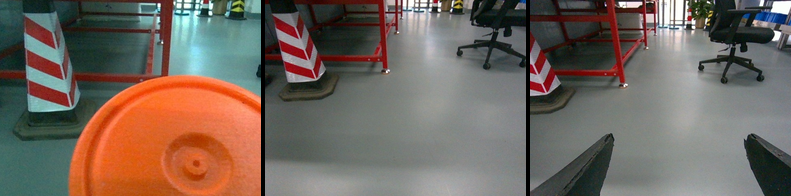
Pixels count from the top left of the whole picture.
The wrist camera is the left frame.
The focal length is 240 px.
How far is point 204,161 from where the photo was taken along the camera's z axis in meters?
0.070

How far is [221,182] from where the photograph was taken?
69 mm

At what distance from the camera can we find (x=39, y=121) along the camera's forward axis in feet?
3.715

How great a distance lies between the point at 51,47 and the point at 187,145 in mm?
1045

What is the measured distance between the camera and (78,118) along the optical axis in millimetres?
1173

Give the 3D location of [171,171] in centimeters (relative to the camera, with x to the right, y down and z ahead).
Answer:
(1.2, 2.3, 7.3)

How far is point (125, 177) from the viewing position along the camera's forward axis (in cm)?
7.4

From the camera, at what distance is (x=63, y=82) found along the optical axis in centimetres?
108.6

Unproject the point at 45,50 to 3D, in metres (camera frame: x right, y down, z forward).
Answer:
(-0.349, -0.193, 1.040)

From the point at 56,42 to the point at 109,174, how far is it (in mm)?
1040

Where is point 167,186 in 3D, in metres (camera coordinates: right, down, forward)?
(0.011, 0.027, 0.071)

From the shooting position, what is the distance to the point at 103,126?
0.078 metres

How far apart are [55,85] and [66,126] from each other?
0.193 meters

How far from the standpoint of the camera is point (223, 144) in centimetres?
7.3

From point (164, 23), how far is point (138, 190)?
1.304 metres

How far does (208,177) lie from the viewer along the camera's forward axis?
6.9cm

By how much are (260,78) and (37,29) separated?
5.138 ft
